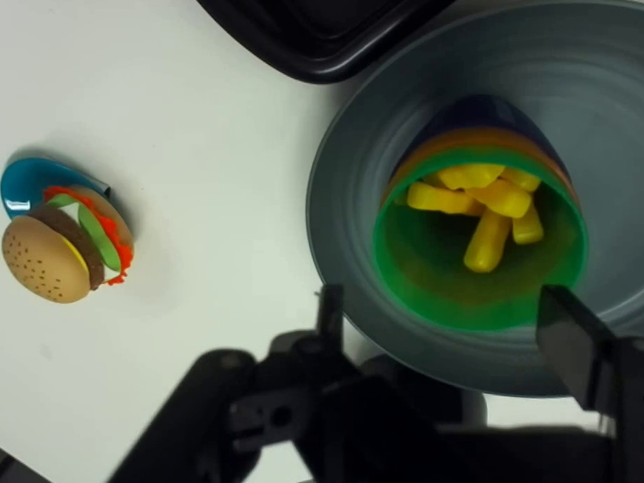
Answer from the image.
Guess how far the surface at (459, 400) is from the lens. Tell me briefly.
0.355 m, roughly.
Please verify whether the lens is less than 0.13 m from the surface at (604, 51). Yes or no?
No.
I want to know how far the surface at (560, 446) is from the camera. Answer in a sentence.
The surface at (560, 446) sits about 0.090 m away.
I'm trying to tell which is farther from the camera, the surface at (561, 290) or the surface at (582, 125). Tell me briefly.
The surface at (582, 125), I'd say.
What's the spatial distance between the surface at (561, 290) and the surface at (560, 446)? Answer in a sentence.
I get 0.073 m.
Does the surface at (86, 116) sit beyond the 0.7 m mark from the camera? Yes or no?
No.
